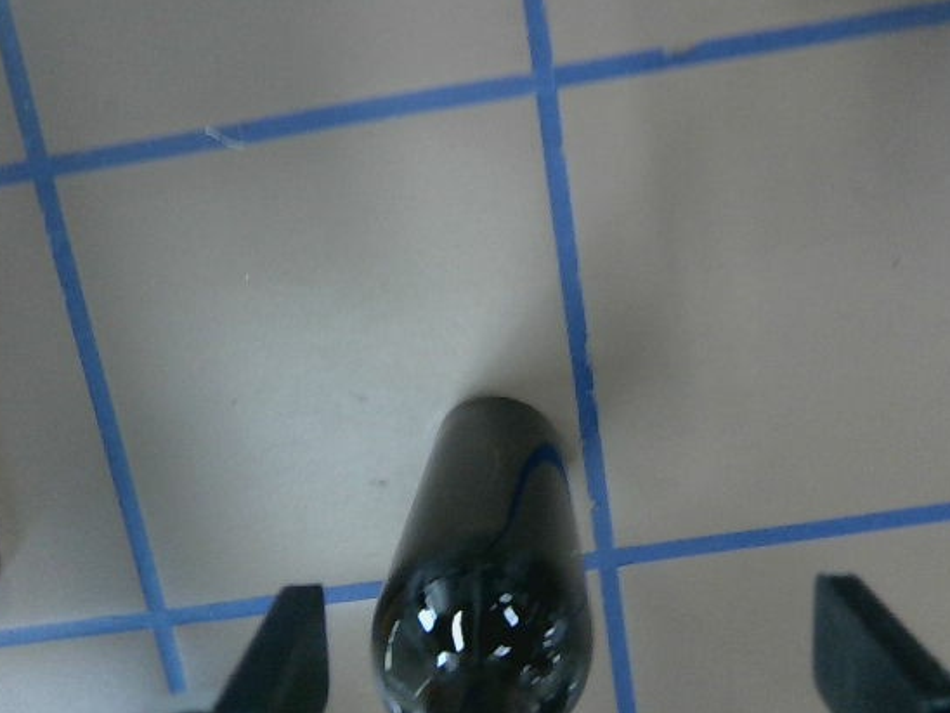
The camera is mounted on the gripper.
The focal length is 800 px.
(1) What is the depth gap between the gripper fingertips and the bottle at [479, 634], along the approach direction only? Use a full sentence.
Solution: Along where the gripper points, the separation between its tips and the bottle at [479, 634] is 0.077 m.
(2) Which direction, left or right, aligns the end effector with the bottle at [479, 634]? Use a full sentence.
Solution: Compared with the jaws, the bottle at [479, 634] is off to the left.
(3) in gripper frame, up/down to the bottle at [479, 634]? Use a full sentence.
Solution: The tool-frame vertical offset from the gripper line to the bottle at [479, 634] comes out to 0.049 m down.
